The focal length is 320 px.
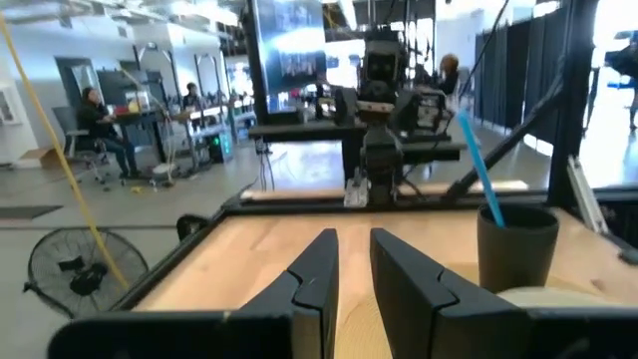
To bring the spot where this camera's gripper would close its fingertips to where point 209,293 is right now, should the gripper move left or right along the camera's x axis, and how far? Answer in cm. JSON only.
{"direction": "left", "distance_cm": 17.8}

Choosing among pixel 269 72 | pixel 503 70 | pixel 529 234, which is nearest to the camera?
pixel 529 234

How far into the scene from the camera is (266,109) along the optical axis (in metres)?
1.168

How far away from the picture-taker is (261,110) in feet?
3.858

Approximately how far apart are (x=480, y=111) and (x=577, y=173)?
13.674ft

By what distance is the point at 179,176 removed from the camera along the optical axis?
4482mm

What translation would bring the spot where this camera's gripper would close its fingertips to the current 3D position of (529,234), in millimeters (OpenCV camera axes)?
(193, 32, 203)

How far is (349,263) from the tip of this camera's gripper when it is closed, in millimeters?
436

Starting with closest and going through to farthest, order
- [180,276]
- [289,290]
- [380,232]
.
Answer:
[289,290]
[380,232]
[180,276]

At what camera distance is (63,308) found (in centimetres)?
157.3

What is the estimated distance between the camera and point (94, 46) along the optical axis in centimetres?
473.8

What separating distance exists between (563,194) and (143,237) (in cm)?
293.0

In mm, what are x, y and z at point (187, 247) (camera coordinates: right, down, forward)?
(-255, 124, 613)

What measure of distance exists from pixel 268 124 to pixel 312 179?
1816 mm

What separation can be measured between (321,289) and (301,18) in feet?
4.865

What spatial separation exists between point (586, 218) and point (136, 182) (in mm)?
4855

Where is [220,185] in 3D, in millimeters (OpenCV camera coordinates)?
(-1222, 38, 3910)

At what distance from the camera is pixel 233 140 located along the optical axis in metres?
5.353

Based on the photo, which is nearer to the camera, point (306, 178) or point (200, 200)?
point (306, 178)

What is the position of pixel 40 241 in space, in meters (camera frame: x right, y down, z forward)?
(-1.313, 0.275, 1.490)

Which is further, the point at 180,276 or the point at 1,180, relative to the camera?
the point at 1,180

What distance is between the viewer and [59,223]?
309.6cm

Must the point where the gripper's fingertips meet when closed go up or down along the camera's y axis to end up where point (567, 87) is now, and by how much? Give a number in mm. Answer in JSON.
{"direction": "up", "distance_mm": 193}

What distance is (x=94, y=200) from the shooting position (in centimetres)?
381.3

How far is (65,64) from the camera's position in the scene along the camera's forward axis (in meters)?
4.596

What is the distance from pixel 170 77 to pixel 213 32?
0.978 m

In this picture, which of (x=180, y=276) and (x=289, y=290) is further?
(x=180, y=276)
